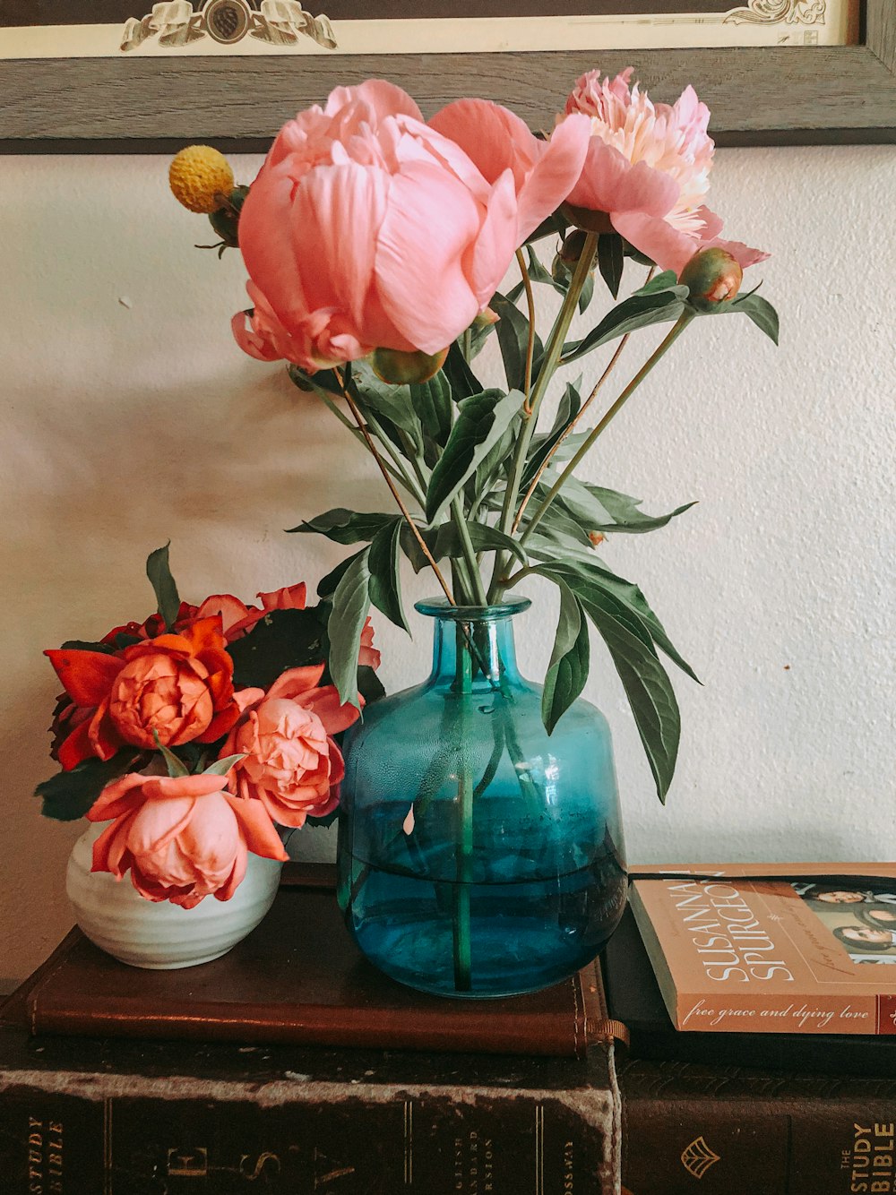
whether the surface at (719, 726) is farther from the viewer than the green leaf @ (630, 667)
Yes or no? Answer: yes
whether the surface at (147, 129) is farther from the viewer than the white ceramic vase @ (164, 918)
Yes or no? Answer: yes
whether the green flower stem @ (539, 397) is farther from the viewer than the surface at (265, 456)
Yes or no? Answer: no
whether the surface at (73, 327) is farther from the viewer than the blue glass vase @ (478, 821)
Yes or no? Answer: yes
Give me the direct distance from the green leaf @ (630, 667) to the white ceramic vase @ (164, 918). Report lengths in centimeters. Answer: 22.4
